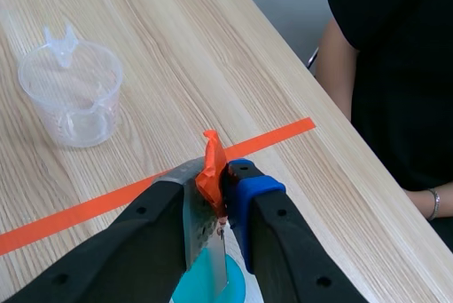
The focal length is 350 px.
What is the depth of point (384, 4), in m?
0.615
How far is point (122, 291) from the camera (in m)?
0.074
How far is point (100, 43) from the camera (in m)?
0.479
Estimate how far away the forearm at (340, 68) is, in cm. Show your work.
True span ≈ 7.7 cm
Edges: (317, 66), (355, 70)
Span in the image = √((355 − 317)² + (70 − 66)²) = 38 px
Distance from the camera = focal length × true span / span in the image = 350 × 7.7 / 38 = 70.9 cm
